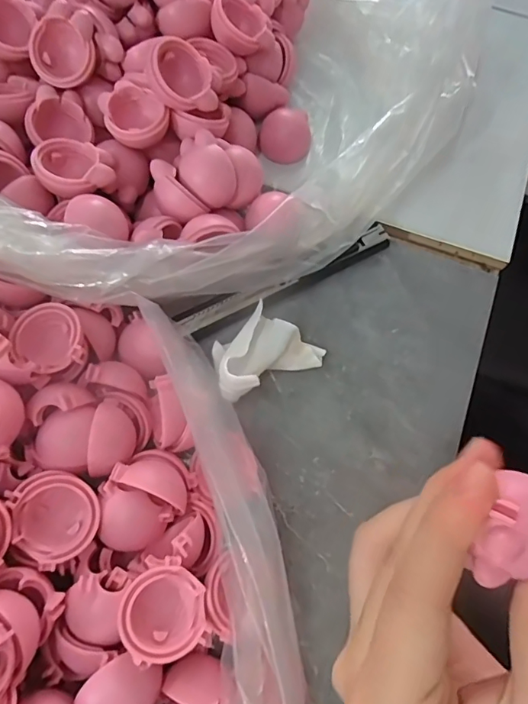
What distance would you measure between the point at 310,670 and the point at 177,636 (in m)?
0.064

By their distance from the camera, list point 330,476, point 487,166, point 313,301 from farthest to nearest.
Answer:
point 487,166 → point 313,301 → point 330,476

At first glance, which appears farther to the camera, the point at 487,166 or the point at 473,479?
the point at 487,166

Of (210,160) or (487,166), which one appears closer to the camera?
(210,160)

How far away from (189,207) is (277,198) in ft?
0.147

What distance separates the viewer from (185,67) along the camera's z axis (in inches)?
8.51

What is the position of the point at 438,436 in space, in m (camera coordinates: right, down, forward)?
(0.082, 0.040, 0.224)

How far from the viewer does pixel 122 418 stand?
0.201 metres

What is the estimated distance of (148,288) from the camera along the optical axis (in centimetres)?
20.3

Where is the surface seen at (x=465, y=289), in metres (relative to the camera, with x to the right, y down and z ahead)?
(0.106, -0.033, 0.251)

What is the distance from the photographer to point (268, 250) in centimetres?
22.4

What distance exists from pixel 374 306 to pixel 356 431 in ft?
0.216

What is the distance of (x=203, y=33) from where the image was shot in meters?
0.240

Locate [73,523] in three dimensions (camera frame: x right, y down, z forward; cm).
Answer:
(-7.2, 6.5, 17.9)

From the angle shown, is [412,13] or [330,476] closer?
[330,476]

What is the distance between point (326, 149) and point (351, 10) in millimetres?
78

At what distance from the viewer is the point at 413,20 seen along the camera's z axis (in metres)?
0.258

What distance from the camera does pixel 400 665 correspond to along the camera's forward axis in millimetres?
128

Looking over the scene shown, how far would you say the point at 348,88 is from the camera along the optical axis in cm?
27.9

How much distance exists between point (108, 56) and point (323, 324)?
16.3cm

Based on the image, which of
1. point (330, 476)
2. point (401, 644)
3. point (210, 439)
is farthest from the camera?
point (330, 476)

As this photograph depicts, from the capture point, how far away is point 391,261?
0.836 ft

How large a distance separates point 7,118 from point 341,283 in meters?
0.176
